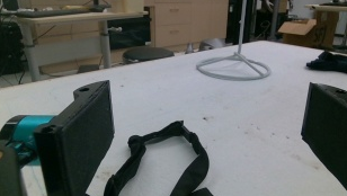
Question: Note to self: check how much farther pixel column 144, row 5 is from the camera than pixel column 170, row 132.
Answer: I'd say 2.5 m.

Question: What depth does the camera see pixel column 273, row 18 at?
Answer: Close to 3.3 m.

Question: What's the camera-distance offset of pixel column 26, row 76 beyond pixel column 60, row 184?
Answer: Close to 2.3 m.

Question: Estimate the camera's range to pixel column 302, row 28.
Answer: Pixel column 302, row 28 sits about 2.0 m away.

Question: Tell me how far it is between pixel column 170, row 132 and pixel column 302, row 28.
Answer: Just about 2.2 m.

